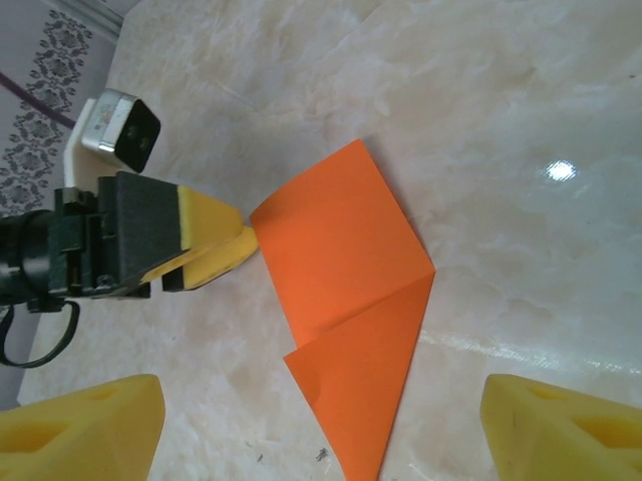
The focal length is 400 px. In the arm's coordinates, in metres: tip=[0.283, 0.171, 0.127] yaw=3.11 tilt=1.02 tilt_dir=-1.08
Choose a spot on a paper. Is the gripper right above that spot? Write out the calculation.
Paper: pixel (346, 271)
Where the gripper would land: (485, 394)
Gap right in the picture: about -0.065 m
Gap up in the picture: about 0.070 m
Picture right, in the arm's axes = (cos(yaw), sin(yaw)) = (cos(3.11), sin(3.11)) = (-1.000, 0.032)
Picture up, in the arm's axes = (-sin(yaw), cos(yaw)) = (-0.032, -1.000)
Move = gap right * picture right + gap up * picture up = -0.065 * (-1.000, 0.032) + 0.070 * (-0.032, -1.000) = (0.063, -0.072) m
New position = tip + move = (0.283, 0.171) + (0.063, -0.072) = (0.346, 0.099) m
Distance to move = sqrt(0.063^2 + (-0.072)^2) = 0.096 m
Lined up (within 0.02 m)? 0.096 >= 0.02, so no
